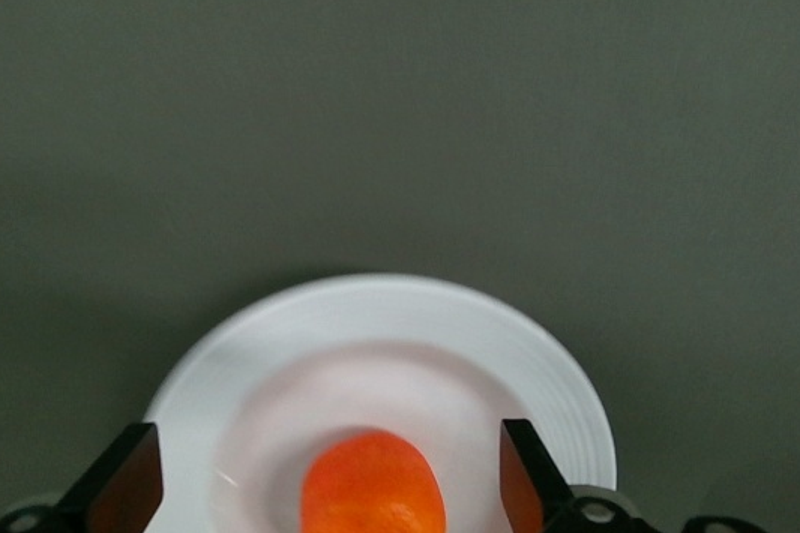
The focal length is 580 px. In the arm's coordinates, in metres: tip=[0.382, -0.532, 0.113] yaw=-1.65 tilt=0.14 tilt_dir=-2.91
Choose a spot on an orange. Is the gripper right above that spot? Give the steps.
Orange: pixel (372, 508)
Spot straight below the gripper: (336, 338)
Error right in the picture ≈ 0.014 m
Error up in the picture ≈ -0.065 m
Picture right, in the arm's axes = (cos(yaw), sin(yaw)) = (cos(-1.65), sin(-1.65)) = (-0.079, -0.997)
Picture up, in the arm's axes = (-sin(yaw), cos(yaw)) = (0.997, -0.079)
Move = error right × picture right + error up × picture up = 0.014 × (-0.079, -0.997) + (-0.065) × (0.997, -0.079) = (-0.066, -0.009) m
Target = tip + move = (0.382, -0.532) + (-0.066, -0.009) = (0.316, -0.541) m
Length of the move = √((-0.066)² + (-0.009)²) = 0.067 m
Lined up (within 0.02 m)? 0.067 ≥ 0.02, so no
